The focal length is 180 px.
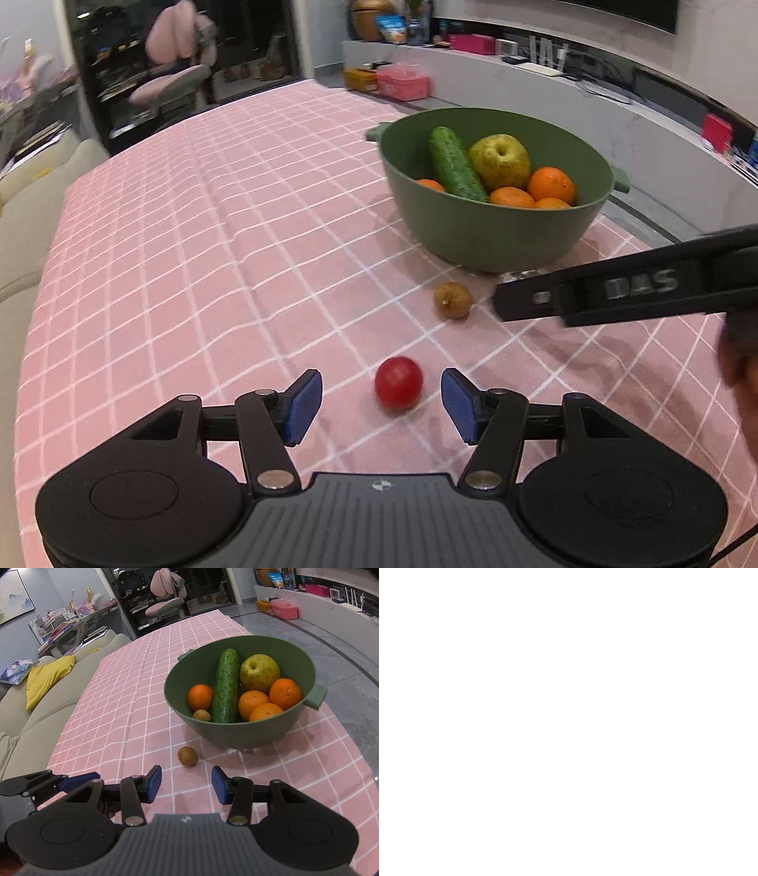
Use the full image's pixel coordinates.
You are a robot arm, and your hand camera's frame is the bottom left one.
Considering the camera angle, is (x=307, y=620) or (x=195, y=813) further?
(x=307, y=620)

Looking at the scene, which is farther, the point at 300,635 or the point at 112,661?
the point at 300,635

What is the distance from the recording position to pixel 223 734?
166mm

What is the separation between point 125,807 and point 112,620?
283.6 cm

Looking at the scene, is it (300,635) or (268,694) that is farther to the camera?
(300,635)

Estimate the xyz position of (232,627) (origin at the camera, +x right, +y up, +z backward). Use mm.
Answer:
(150, 334, -508)

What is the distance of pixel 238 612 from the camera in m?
1.885

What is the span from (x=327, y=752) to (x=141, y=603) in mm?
2728

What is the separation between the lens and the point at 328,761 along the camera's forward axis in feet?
0.528

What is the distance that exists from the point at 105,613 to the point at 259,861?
2.446 meters

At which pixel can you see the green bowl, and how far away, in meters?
(248, 734), 0.156 meters

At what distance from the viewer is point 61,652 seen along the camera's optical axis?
139.1 centimetres

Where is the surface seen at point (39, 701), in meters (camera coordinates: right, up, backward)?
(-0.991, 0.174, -0.868)

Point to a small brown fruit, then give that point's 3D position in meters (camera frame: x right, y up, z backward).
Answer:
(188, 756), at (0.000, -0.035, -0.218)

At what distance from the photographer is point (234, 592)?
6.753 ft

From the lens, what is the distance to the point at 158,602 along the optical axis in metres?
1.827

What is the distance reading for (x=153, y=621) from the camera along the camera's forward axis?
215.2cm

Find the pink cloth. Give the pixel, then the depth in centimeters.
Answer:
(114, 715), 38.0 centimeters

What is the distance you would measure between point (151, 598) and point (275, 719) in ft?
8.721

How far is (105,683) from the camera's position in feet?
1.781
